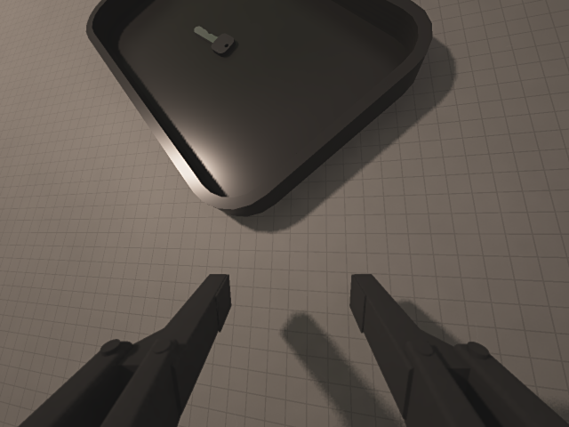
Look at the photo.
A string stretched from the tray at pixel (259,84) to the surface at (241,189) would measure 93 mm.
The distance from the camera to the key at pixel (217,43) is 193 mm.
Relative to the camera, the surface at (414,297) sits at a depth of 120 mm.
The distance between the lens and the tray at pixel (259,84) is 176 mm.
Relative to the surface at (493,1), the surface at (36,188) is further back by 65 mm.
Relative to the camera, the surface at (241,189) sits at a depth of 157 mm.
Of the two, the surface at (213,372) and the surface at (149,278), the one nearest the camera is the surface at (213,372).
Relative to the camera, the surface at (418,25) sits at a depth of 133 mm.
